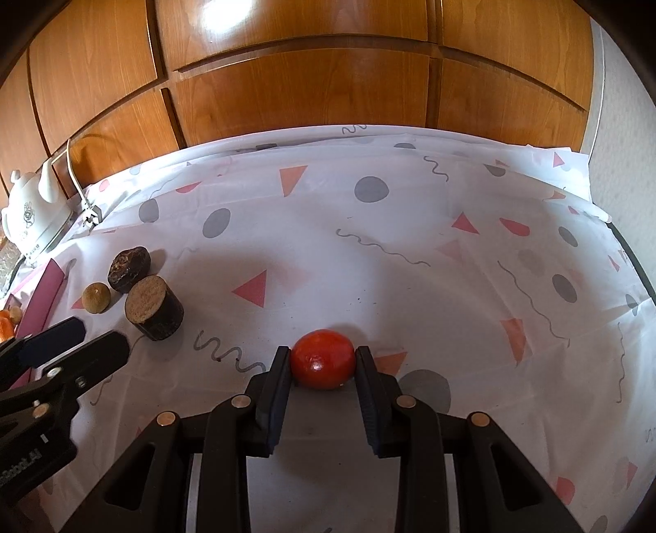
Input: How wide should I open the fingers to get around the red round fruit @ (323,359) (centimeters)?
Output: Looks like 2.9 cm.
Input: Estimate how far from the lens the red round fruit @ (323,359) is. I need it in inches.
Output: Depth: 4.1 in.
